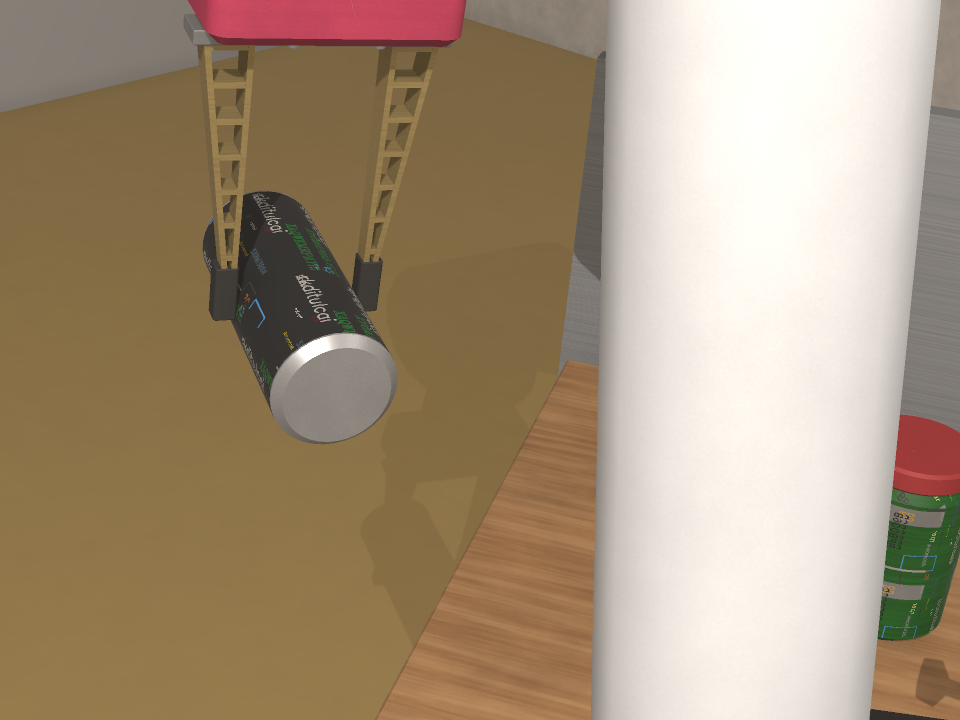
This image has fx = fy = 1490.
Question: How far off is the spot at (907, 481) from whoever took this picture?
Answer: 88.8 centimetres

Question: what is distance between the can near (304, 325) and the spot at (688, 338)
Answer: 25.4 centimetres

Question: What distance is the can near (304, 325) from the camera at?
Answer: 59.1 centimetres

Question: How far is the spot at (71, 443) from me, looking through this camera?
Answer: 229.0 centimetres

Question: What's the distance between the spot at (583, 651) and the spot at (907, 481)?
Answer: 21.9 centimetres

